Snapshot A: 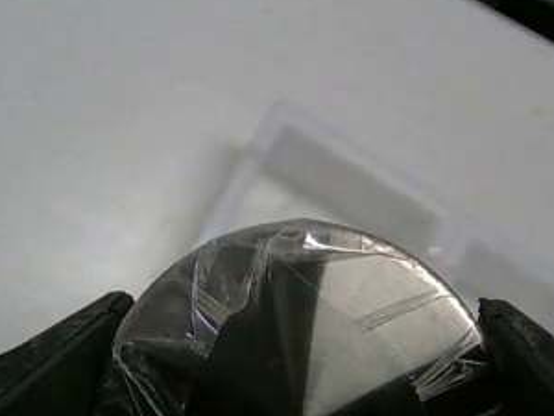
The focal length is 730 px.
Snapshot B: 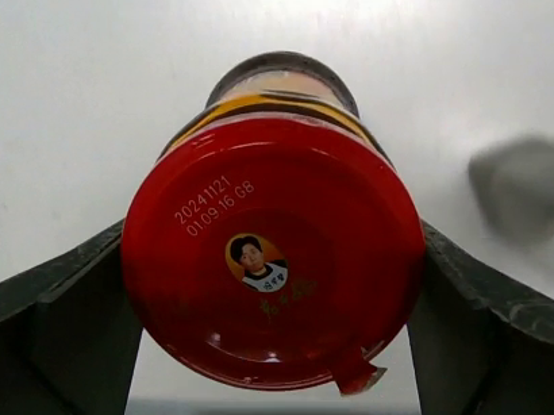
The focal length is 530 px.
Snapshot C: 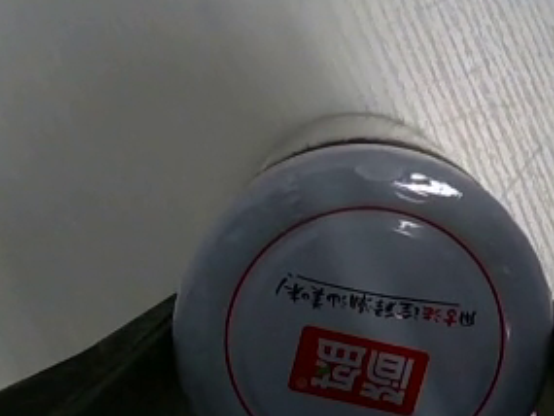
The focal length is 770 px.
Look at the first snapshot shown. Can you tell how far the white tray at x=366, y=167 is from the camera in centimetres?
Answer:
About 46.9 centimetres.
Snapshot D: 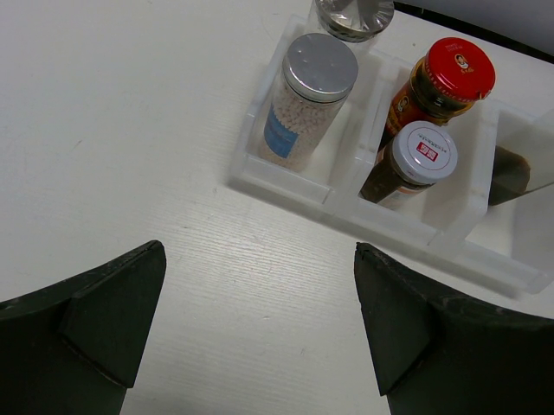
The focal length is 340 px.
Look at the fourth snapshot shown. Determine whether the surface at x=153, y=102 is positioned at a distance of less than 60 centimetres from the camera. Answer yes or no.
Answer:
yes
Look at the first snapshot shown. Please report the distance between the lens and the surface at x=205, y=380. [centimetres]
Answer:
That's 11.3 centimetres.
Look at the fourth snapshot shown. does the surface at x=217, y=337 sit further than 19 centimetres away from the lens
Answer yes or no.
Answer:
yes
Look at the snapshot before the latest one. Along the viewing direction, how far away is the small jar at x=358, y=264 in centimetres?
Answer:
Roughly 11.2 centimetres from the viewpoint.
